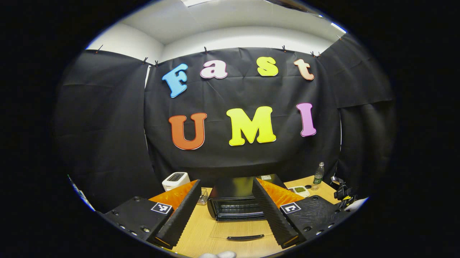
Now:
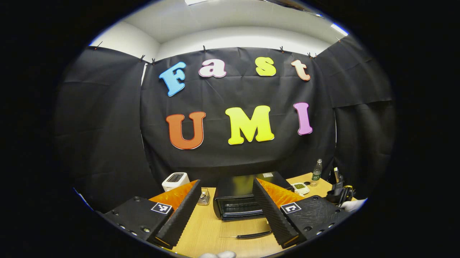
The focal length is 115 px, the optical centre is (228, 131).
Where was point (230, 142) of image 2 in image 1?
[231, 143]
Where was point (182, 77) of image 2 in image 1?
[184, 79]
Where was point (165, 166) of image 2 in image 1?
[168, 166]
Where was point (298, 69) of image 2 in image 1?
[301, 68]
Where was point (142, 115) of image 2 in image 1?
[146, 116]
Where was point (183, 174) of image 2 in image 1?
[183, 174]
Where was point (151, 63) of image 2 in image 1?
[154, 65]
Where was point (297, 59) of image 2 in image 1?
[299, 58]
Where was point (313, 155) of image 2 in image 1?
[317, 157]
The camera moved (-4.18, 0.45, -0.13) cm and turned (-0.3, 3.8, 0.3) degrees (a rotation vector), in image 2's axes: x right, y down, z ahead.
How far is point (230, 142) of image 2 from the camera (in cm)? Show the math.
Match in image 1: (231, 143)
Lens distortion: small
Corrected for the turn = (231, 143) rotated by (0.3, -3.8, -0.3) degrees = (223, 142)
Shift in x = 223 - 230 = -7 px, too small to triangulate
Depth: about 71.7 cm
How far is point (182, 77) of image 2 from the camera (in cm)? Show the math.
Match in image 1: (184, 79)
Lens distortion: too large to triangulate
Depth: about 73.9 cm
